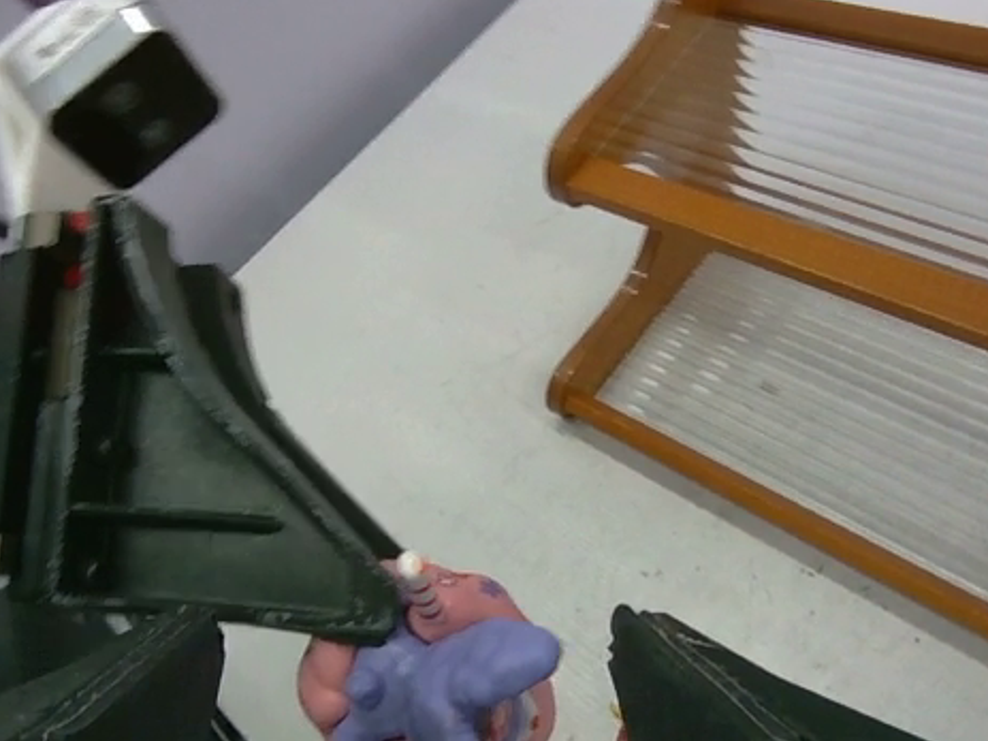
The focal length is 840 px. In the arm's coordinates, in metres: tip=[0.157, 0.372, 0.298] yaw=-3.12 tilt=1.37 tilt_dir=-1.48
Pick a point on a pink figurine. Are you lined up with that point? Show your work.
Pink figurine: at (438, 714)
Where the gripper would land, going straight down: (453, 641)
Error right in the image ≈ -0.002 m
Error up in the image ≈ -0.016 m
Image right, in the arm's axes = (cos(yaw), sin(yaw)) = (cos(-3.12), sin(-3.12)) = (-1.000, -0.022)
Image up, in the arm's axes = (-sin(yaw), cos(yaw)) = (0.022, -1.000)
Move = error right * image right + error up * image up = -0.002 * (-1.000, -0.022) + (-0.016) * (0.022, -1.000) = (0.002, 0.016) m
New position = tip + move = (0.157, 0.372) + (0.002, 0.016) = (0.159, 0.388) m
Distance to move = sqrt(0.002^2 + 0.016^2) = 0.016 m
Lined up (within 0.02 m)? 0.016 < 0.02, so yes
